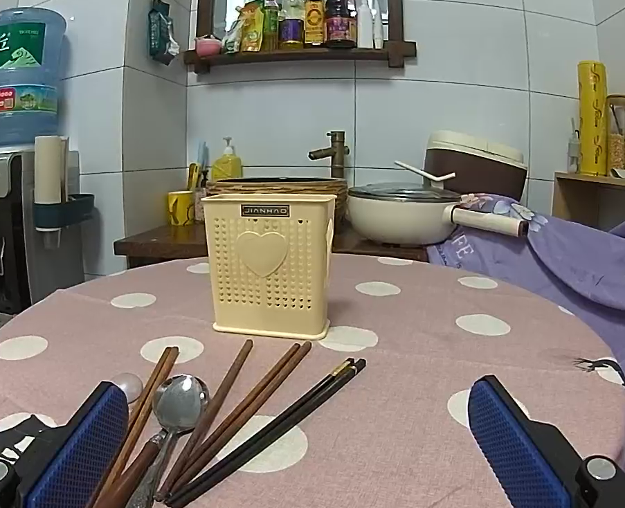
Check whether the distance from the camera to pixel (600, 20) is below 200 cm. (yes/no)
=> yes
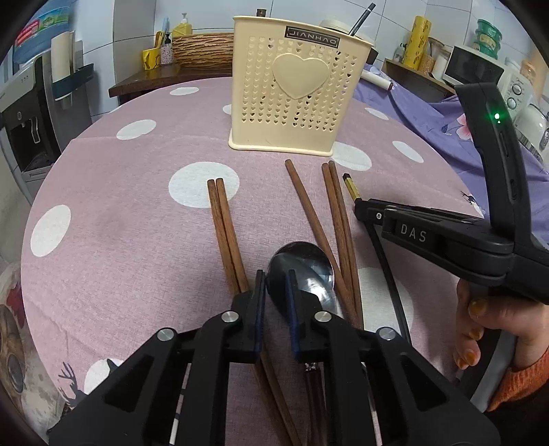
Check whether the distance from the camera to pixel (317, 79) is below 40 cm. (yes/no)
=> yes
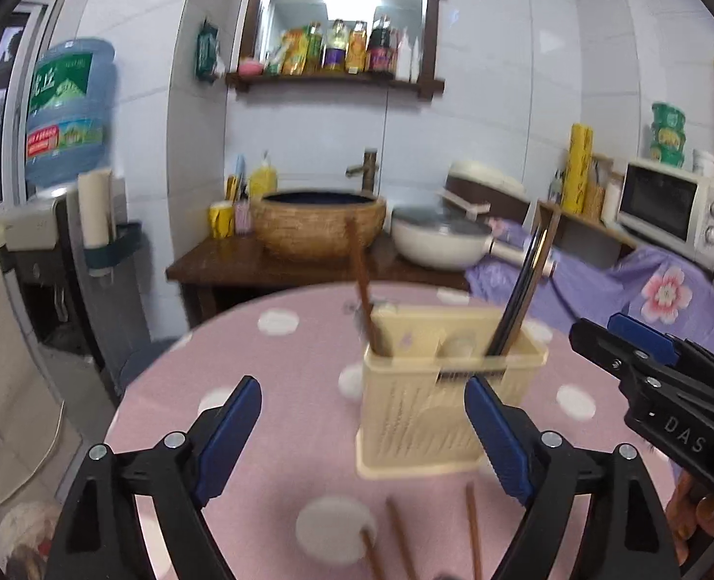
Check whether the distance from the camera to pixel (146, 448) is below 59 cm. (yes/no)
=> yes
